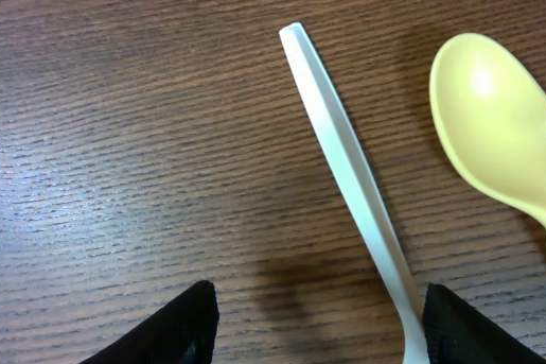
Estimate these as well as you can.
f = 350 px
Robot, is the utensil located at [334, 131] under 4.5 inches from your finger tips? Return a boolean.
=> True
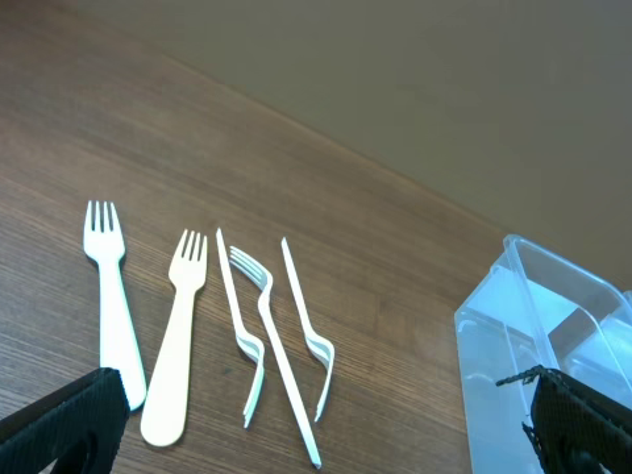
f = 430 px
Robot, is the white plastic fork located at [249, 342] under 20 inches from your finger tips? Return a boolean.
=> True
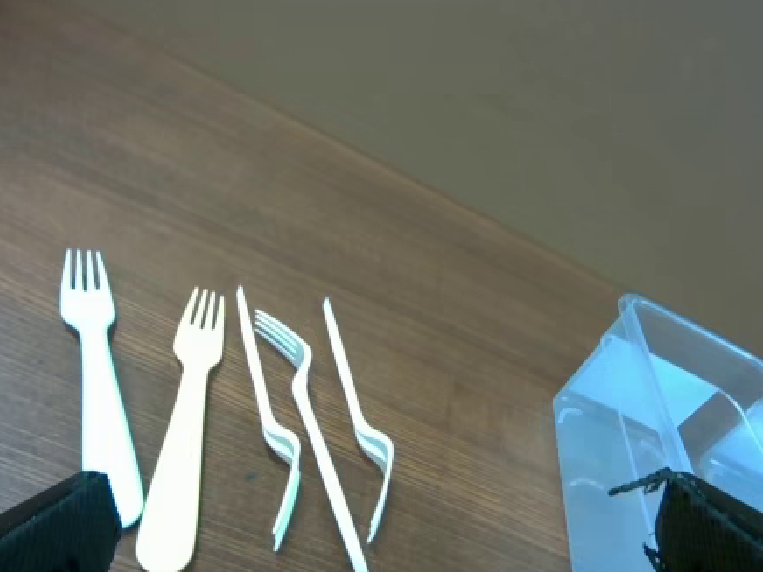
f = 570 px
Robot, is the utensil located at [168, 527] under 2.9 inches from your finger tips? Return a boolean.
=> False
